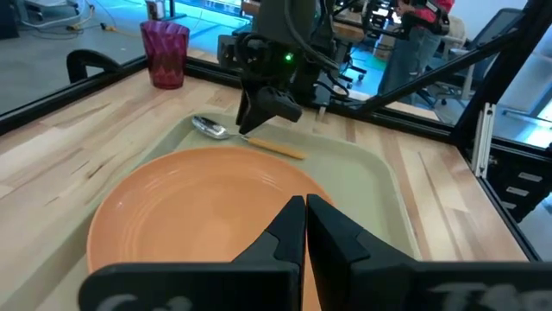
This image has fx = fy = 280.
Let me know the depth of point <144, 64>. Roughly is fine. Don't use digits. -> six hundred twenty-six millimetres
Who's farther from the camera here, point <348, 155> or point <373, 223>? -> point <348, 155>
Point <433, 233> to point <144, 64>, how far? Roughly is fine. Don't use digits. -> six hundred fifty-one millimetres
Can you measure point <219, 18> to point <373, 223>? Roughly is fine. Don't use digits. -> four thousand ninety-two millimetres
